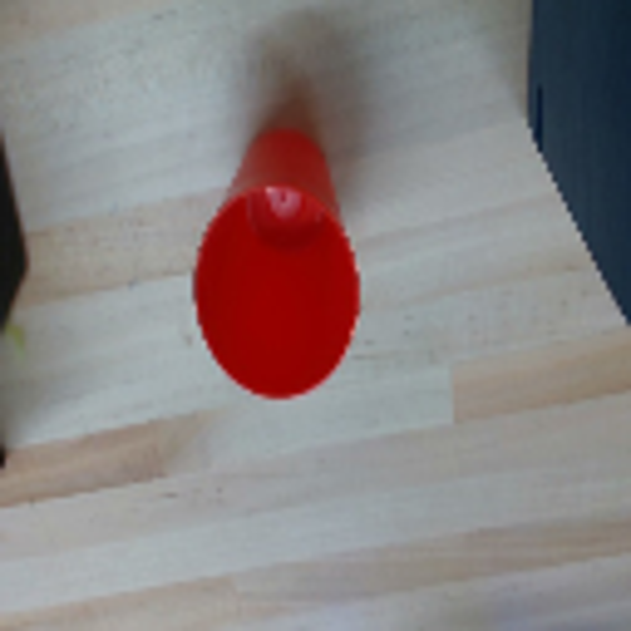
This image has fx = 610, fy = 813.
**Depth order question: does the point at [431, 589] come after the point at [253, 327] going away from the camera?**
Yes.

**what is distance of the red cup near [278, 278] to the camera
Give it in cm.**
32.0

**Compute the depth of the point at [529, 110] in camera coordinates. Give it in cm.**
31.0

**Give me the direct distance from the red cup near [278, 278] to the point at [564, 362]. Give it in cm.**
18.2

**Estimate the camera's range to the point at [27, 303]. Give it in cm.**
35.4

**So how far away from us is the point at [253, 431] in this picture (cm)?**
38.9

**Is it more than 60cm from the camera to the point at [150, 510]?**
No.

